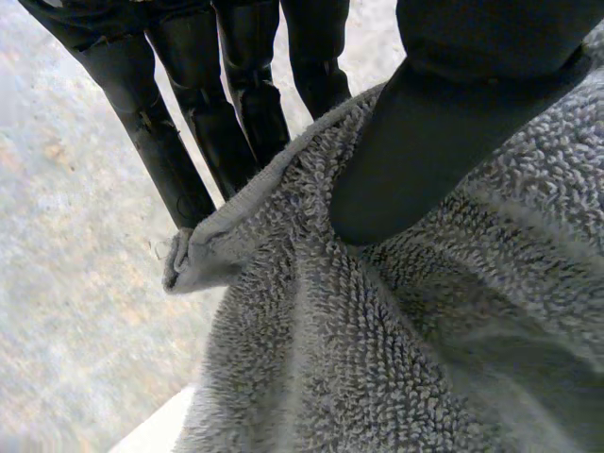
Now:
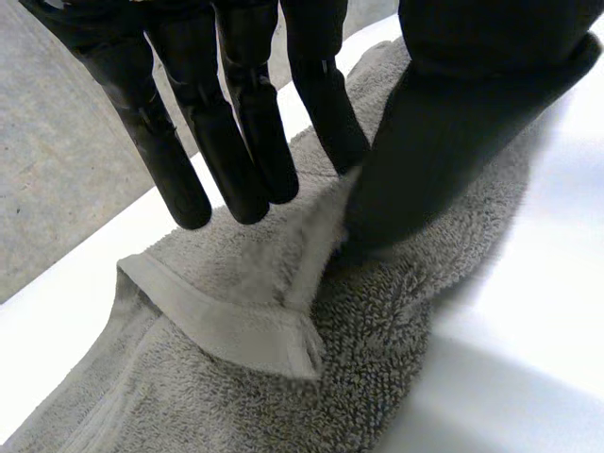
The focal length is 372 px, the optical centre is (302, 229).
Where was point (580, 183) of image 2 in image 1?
out of view
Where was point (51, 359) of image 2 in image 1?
out of view
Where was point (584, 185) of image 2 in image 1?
out of view
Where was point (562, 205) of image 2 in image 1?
out of view
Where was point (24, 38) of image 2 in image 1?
hidden
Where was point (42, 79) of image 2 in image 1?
hidden
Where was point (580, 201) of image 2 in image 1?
out of view
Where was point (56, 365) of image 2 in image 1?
out of view
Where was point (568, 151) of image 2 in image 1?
out of view
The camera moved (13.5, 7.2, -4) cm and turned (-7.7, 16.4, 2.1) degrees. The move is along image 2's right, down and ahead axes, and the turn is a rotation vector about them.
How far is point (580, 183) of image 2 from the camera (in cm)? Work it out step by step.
Match in image 1: out of view, so can't triangulate
Estimated depth ≈ 23.9 cm
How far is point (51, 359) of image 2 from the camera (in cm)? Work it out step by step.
Match in image 1: out of view, so can't triangulate
Estimated depth ≈ 37.6 cm
